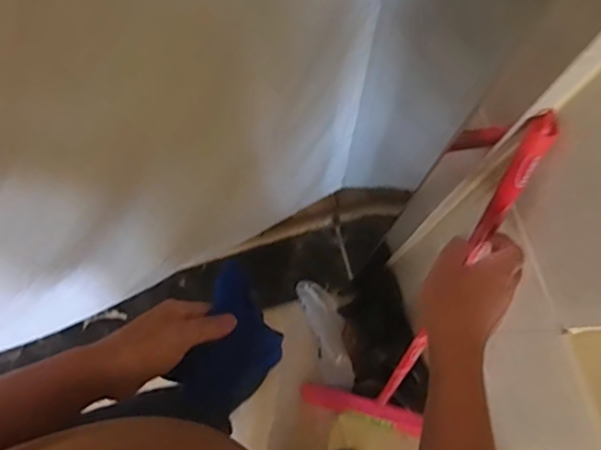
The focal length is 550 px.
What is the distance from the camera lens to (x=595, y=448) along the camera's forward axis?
552 millimetres

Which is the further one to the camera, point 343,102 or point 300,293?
point 300,293

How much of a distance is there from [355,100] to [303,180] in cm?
24.1

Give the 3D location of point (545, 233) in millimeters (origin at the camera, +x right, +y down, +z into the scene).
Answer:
(245, 9, 552)

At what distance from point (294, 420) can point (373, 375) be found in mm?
237

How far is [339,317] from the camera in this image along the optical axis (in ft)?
4.598

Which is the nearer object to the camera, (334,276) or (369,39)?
(369,39)

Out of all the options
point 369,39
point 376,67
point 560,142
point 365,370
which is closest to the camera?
point 560,142

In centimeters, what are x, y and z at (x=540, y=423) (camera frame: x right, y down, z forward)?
(26.3, 21.8, 60.4)

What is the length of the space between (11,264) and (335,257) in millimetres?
916

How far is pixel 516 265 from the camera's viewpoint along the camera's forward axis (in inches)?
20.94

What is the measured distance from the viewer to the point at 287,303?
4.644 ft

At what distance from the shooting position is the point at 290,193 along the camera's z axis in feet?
3.152

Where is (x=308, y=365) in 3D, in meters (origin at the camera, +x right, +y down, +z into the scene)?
(0.020, 0.355, 1.396)

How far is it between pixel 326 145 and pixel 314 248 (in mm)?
666

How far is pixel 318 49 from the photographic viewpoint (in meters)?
0.516

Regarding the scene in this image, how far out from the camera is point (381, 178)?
1.190m

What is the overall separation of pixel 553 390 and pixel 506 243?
6.78 inches

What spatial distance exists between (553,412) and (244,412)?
939mm

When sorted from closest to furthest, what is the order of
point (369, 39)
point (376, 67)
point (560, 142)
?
1. point (560, 142)
2. point (369, 39)
3. point (376, 67)

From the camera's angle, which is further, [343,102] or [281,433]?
[281,433]

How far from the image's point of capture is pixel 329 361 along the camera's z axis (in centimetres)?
138.4

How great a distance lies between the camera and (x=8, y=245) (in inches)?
25.05
